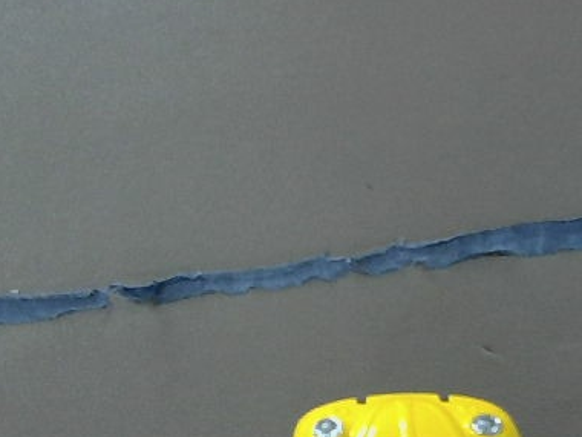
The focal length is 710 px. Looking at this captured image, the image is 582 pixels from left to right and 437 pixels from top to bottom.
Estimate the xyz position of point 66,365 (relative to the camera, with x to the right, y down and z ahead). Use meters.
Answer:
(-0.060, 0.040, 0.197)

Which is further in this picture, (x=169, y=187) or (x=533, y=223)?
(x=169, y=187)

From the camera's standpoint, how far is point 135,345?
0.195m

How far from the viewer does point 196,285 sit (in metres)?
0.198

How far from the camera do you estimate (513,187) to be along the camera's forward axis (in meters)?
0.193

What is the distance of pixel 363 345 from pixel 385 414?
1.90 inches

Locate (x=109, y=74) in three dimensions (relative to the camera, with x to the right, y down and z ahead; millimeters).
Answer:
(-55, -44, 225)

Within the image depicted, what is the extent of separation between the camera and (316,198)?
20.1cm

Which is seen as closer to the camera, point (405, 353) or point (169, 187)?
point (405, 353)

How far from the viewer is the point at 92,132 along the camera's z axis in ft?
0.720

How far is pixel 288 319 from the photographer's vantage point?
0.191 m

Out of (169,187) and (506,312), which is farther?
(169,187)

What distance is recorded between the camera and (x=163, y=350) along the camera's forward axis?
194 millimetres

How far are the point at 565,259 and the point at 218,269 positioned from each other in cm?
9.4

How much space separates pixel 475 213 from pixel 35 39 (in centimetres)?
14.7

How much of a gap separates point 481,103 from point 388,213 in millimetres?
43

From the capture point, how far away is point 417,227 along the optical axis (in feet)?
0.635

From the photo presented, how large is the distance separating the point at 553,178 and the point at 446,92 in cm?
4.0

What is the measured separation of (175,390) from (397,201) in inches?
3.08

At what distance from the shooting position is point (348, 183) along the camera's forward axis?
20.1 cm

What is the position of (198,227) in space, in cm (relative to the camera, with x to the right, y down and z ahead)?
(-2.6, 0.3, 20.4)
